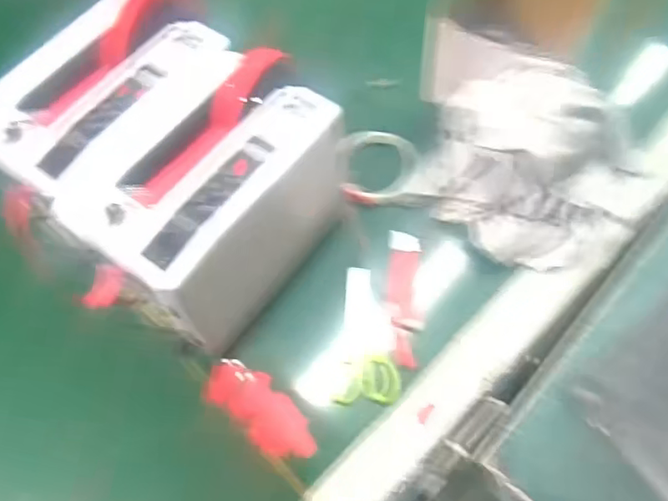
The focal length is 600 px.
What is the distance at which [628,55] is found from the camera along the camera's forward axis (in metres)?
0.87

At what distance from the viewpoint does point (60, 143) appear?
0.51m

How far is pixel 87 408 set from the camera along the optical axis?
1.44 meters

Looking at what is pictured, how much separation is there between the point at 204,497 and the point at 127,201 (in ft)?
3.78

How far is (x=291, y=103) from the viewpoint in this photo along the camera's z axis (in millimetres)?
509

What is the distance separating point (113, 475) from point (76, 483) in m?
0.08

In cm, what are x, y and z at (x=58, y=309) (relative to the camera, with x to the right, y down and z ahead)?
(-66.6, 14.2, 146.2)

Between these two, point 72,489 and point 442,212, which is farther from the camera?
point 72,489

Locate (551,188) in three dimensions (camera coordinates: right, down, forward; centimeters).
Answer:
(20.1, -5.7, 55.1)

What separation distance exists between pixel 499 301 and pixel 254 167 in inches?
10.20

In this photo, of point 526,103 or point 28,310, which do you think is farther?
point 28,310

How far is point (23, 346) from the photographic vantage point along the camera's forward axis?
1.45 meters

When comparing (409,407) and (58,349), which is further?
(58,349)

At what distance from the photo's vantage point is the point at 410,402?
0.52m

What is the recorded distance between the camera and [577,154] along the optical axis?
0.53 m

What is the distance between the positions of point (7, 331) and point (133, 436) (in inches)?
15.43

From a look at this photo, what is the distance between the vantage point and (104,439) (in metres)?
1.44

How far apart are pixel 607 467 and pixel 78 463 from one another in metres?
1.28

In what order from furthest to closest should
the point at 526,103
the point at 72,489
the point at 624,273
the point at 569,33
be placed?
the point at 72,489 > the point at 569,33 > the point at 624,273 > the point at 526,103

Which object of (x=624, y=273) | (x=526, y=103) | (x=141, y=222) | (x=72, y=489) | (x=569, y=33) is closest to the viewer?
(x=141, y=222)

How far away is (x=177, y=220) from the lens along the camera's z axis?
46.2 centimetres

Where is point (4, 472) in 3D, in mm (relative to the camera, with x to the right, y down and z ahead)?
(-747, 503, 1376)

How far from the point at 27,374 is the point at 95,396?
6.64 inches
